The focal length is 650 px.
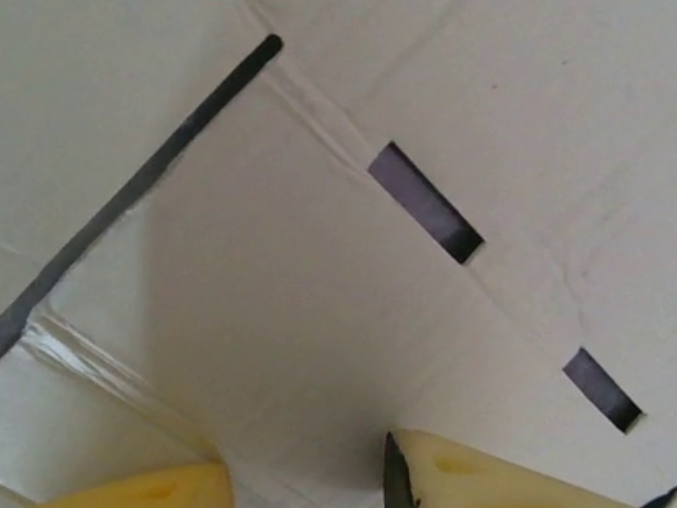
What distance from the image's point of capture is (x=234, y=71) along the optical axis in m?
0.07

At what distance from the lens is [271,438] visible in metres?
0.09

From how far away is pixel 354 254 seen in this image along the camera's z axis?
0.09 metres

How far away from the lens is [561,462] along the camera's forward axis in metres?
0.11

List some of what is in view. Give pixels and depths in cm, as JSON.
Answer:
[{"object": "card", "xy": [431, 46], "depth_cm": 7.7}]

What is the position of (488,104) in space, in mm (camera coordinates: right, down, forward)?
(19, -19, 82)

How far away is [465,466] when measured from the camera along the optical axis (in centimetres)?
7.9

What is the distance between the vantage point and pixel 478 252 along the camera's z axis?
0.294 feet

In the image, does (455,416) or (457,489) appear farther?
(455,416)

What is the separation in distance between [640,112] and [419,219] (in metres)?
0.03

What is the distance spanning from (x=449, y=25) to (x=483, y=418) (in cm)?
5.8

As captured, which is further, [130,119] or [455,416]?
[455,416]

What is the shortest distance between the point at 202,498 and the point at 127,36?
0.05 m

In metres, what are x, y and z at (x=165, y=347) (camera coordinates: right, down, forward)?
(-0.022, 0.012, 0.082)

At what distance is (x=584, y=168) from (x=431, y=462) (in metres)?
0.04

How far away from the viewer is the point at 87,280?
76mm

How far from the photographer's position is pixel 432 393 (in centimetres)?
9.6
